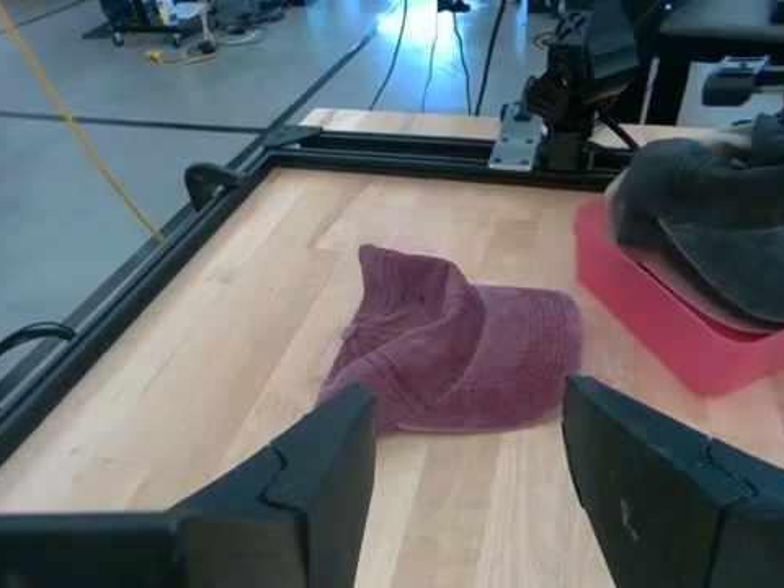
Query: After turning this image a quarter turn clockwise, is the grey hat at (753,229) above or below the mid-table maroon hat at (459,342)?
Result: Below.
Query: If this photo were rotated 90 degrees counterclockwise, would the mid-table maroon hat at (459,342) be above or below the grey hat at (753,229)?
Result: Below.
